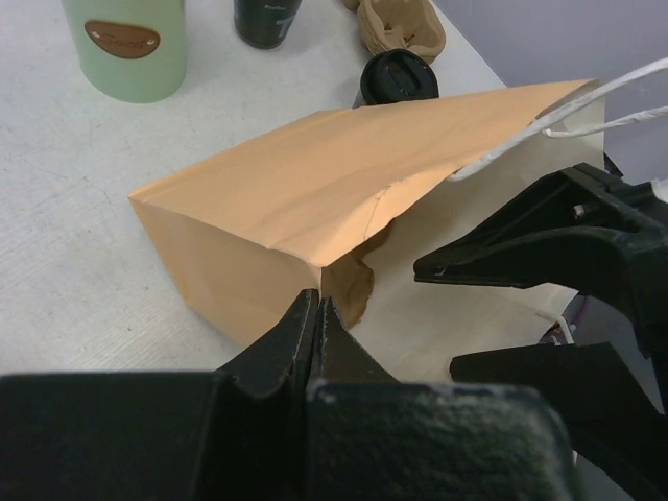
Input: Estimate how far from the lens the surface at (630, 475) is.
Output: 13.7 cm
Input: Which lies at a shorter distance from the camera: the surface at (299, 29) or the surface at (361, 227)?
Output: the surface at (361, 227)
Input: Taking the surface at (57, 147) as the reference, how far behind it is the surface at (510, 41) in depth?
Output: 25.2 cm
Input: What's the difference between how far the surface at (409, 87) is and how far the surface at (544, 385) is from the camera?
Output: 24.2 cm
